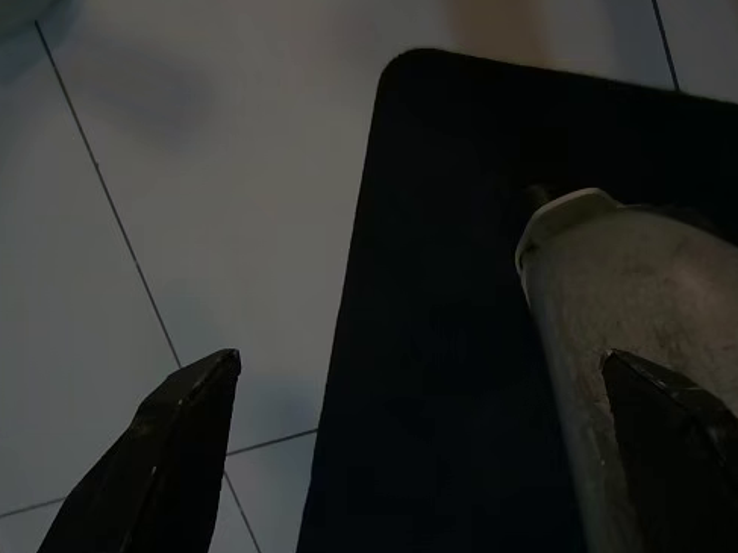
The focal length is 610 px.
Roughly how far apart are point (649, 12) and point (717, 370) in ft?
1.698

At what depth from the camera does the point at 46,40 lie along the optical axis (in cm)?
56.5

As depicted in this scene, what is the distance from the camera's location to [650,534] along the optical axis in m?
0.089

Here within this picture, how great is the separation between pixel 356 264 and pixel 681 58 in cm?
34.4

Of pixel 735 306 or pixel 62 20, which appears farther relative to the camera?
pixel 62 20

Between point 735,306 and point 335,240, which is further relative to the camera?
point 335,240

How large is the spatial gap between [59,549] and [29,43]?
624 mm

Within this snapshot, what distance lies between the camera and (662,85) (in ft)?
1.778

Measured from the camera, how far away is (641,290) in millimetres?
135

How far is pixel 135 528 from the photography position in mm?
68

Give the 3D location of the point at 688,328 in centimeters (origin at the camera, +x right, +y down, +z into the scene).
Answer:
(6.4, 1.0, 11.9)

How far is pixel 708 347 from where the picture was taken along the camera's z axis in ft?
0.372

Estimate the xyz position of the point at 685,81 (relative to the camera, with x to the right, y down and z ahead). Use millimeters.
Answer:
(281, -174, 538)

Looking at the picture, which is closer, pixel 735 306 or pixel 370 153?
pixel 735 306

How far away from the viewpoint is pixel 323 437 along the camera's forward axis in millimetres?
610

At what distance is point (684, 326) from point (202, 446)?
95 millimetres

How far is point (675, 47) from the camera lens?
53.1 centimetres
